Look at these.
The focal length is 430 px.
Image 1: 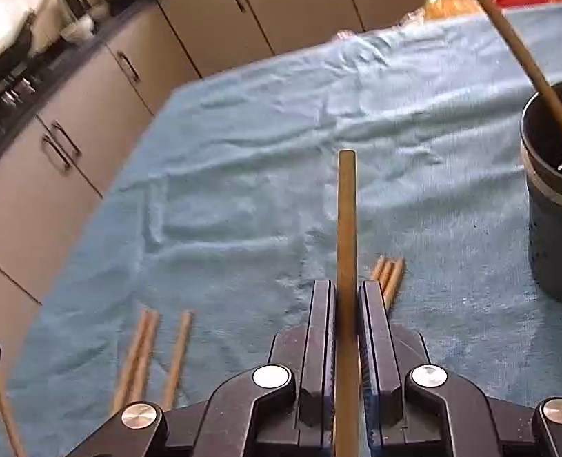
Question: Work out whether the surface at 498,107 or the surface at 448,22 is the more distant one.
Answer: surface at 448,22

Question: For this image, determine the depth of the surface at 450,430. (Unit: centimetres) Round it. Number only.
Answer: 6

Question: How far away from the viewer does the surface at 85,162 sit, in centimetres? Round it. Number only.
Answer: 117

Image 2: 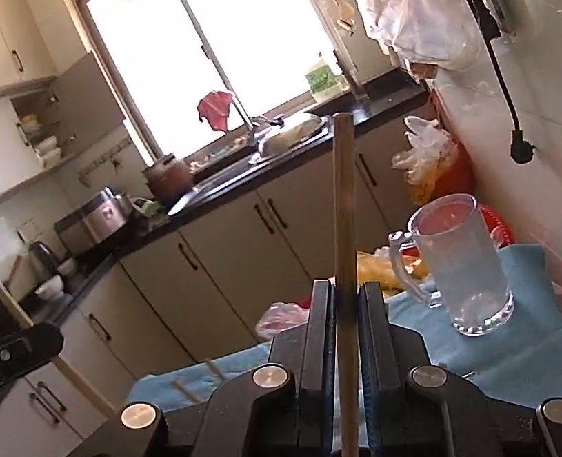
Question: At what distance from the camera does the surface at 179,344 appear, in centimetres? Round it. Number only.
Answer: 192

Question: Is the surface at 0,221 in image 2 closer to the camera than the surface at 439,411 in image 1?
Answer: no

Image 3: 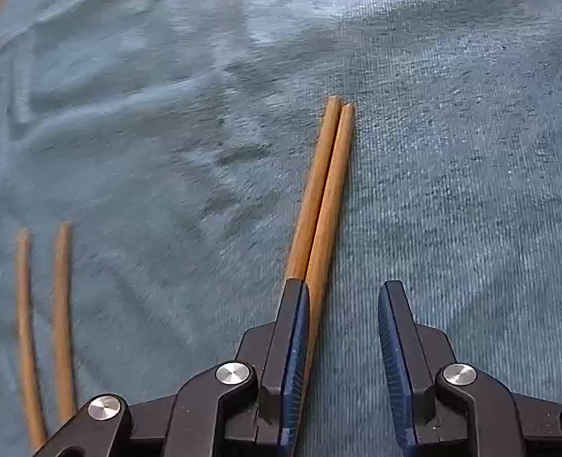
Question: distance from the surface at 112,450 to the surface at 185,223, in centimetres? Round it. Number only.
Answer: 11

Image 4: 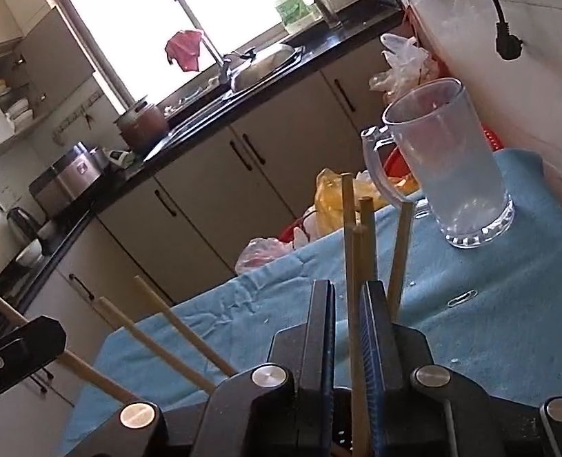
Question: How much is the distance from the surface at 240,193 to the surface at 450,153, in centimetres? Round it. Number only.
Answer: 127

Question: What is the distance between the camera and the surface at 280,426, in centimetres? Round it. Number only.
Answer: 7

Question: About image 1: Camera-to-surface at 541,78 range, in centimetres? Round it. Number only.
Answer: 16

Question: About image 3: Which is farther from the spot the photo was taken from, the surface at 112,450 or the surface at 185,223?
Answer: surface at 185,223

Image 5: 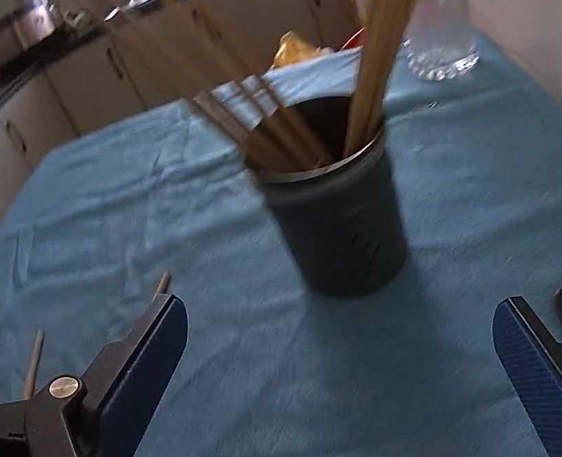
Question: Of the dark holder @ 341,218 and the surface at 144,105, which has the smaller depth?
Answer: dark holder @ 341,218

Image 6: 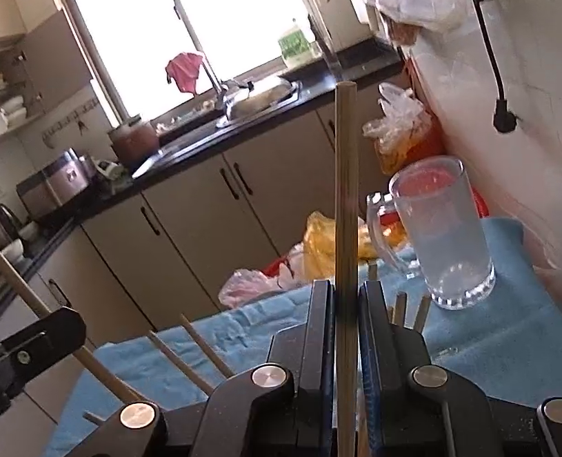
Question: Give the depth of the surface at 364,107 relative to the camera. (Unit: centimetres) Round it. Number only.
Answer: 137

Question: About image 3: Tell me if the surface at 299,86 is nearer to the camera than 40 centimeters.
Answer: yes

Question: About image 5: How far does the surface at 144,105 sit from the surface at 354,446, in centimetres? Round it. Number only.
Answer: 161

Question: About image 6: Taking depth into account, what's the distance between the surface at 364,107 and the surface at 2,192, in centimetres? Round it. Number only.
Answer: 184

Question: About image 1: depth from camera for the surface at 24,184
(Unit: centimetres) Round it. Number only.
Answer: 97

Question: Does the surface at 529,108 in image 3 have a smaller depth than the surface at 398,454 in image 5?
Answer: yes

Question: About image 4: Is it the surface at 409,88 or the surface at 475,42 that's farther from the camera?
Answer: surface at 409,88

